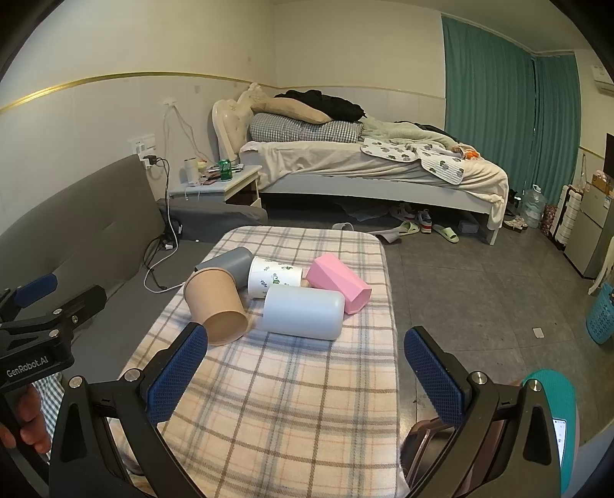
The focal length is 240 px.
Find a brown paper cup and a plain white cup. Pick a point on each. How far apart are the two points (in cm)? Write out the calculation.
Brown paper cup: pixel (210, 291), depth ≈ 30.5 cm
Plain white cup: pixel (303, 312), depth ≈ 29.4 cm
Difference in the image plane ≈ 13.1 cm
Depth difference = 30.5 − 29.4 = 1.1 cm
Straight-line distance = √(difference in the image plane² + depth difference²) = √(13.1² + 1.1²) = 13.1 cm
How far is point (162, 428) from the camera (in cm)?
19.5
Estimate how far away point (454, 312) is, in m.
0.960
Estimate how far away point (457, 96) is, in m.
1.968
